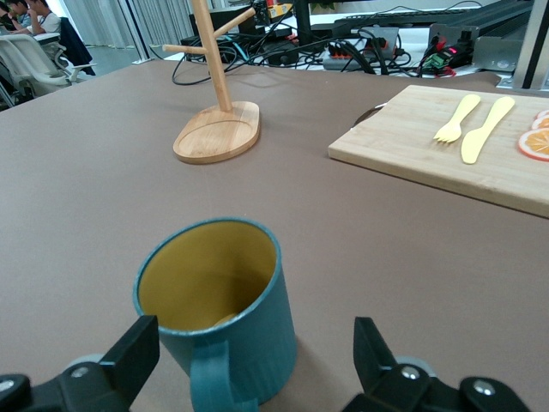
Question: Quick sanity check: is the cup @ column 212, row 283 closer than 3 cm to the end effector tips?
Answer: No

